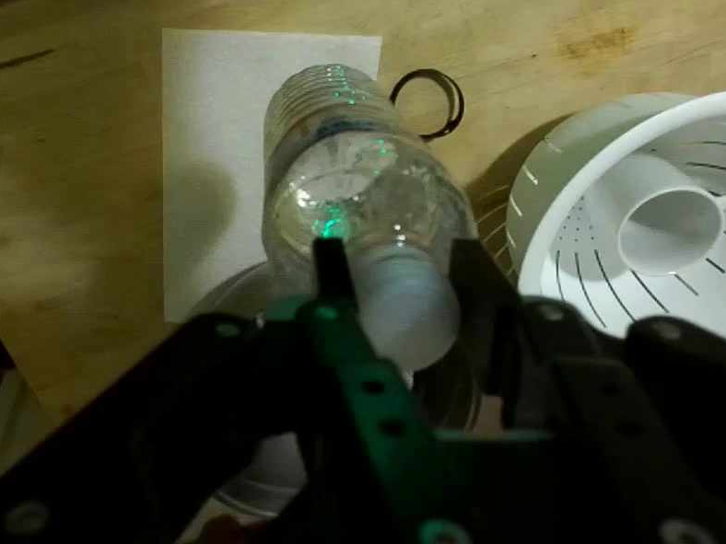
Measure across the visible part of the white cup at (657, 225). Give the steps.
Physical size ≈ 9.1 cm
Edge pixels: (642, 273), (677, 168)
Apparent size = √((677 − 642)² + (273 − 168)²) = 111 px
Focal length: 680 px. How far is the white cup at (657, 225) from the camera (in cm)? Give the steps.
Distance from the camera = focal length × physical size / apparent size = 680 × 9.1 / 111 = 55.7 cm
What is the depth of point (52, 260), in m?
0.607
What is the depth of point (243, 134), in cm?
57.0
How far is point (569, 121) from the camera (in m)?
0.541
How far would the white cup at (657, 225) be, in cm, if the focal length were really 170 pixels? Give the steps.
Distance from the camera = focal length × physical size / apparent size = 170 × 9.1 / 111 = 13.9 cm
